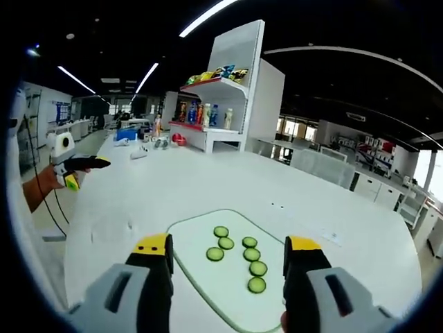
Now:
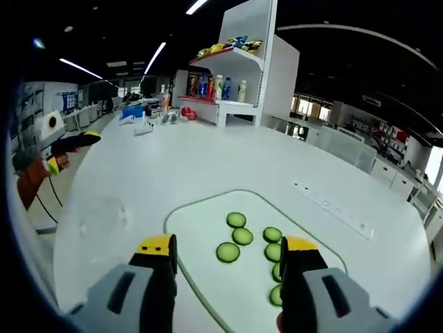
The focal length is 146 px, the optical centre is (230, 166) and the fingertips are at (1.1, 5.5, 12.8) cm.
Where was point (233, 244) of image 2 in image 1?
[218, 248]
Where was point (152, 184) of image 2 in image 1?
[151, 204]
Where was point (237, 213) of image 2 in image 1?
[221, 226]
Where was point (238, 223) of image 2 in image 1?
[222, 233]
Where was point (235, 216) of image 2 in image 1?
[220, 229]
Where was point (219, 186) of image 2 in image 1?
[206, 206]
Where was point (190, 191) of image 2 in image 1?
[183, 210]
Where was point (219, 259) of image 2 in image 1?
[208, 258]
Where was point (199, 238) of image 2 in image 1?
[193, 244]
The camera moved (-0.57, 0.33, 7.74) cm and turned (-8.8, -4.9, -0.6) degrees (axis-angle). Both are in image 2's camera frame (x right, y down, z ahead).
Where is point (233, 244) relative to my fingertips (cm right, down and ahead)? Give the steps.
In image 1: (218, 248)
Lens distortion: too large to triangulate
Depth: about 18.7 cm
Right of the camera: about 0.4 cm
Down from the camera: about 11.0 cm
Offset = (right, down, depth) - fingertips = (0.4, 11.0, 18.7) - (1.1, 5.5, 12.8) = (-0.7, 5.5, 5.9) cm
Between the fingers? no
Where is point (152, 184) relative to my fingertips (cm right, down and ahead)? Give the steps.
In image 1: (151, 204)
Lens distortion: too large to triangulate
Depth: about 29.5 cm
Right of the camera: about -17.6 cm
Down from the camera: about 3.9 cm
Offset = (right, down, depth) - fingertips = (-17.6, 3.9, 29.5) - (1.1, 5.5, 12.8) = (-18.7, -1.6, 16.7) cm
Between the fingers? no
